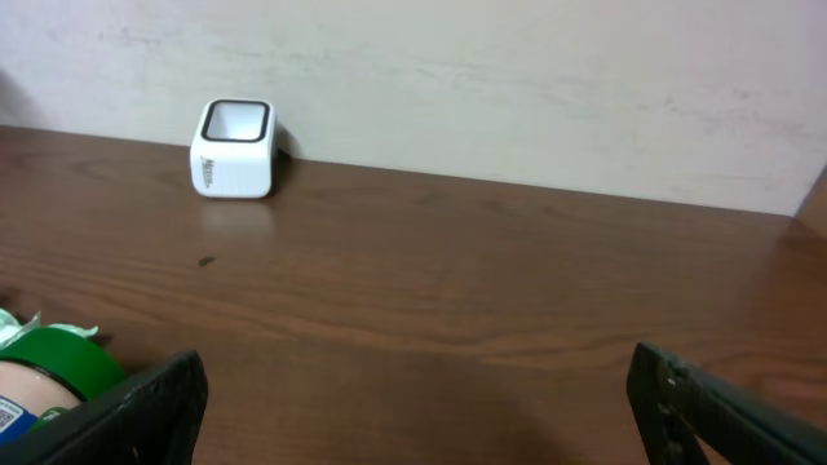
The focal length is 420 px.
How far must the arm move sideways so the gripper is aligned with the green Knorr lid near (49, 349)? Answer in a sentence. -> The left/right displacement of the green Knorr lid near (49, 349) relative to the tool tip is 18.5 cm left.
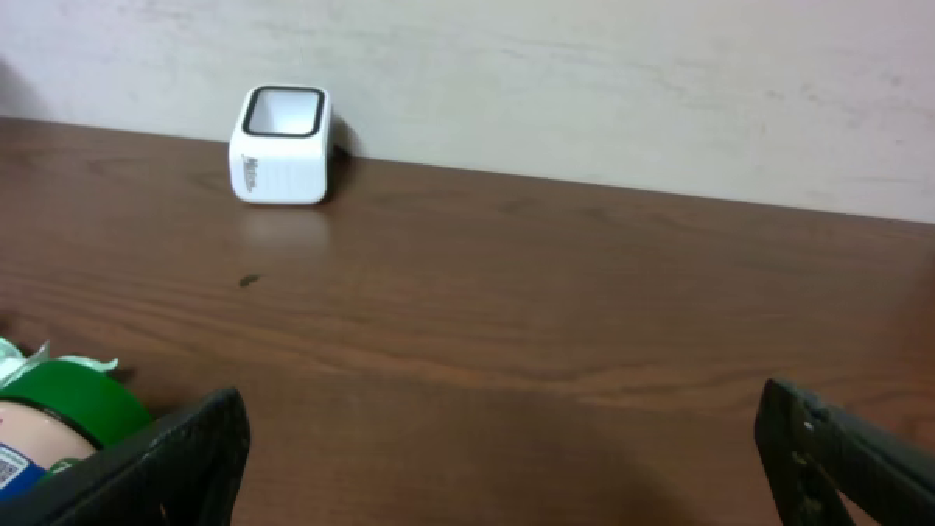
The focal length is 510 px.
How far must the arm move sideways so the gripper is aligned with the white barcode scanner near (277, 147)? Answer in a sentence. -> The left/right displacement of the white barcode scanner near (277, 147) relative to the tool tip is 20.3 cm left.
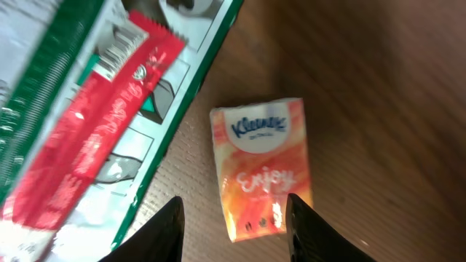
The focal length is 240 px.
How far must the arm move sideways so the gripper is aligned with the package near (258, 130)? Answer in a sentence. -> The left/right displacement of the package near (258, 130) relative to the tool tip is 1.4 cm right.
